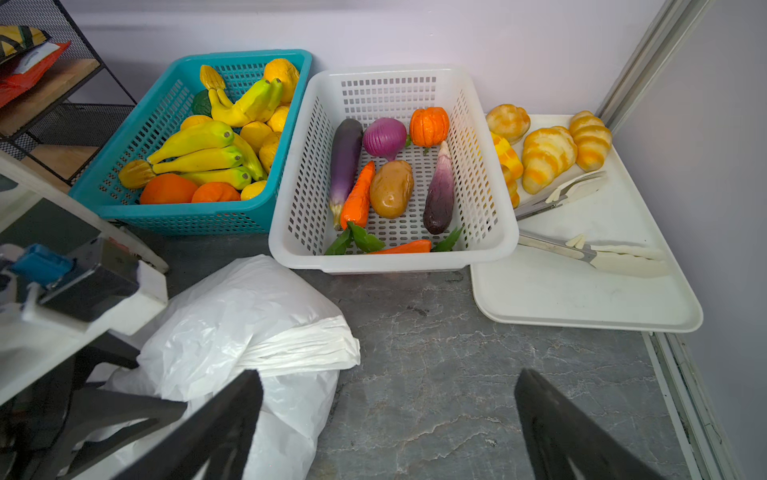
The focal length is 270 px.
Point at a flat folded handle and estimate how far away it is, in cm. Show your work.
Pixel: (306, 347)
Edge pixels: (243, 352), (358, 340)
Size in pixels = √((358 - 243)² + (352 - 340)²) = 116 px
True size ≈ 9.4 cm
Depth = focal length · true size / size in pixels = 270 · 9.4 / 116 = 21.9 cm
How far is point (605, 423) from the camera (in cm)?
27.9
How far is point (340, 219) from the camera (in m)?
0.39
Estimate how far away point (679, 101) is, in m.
0.38
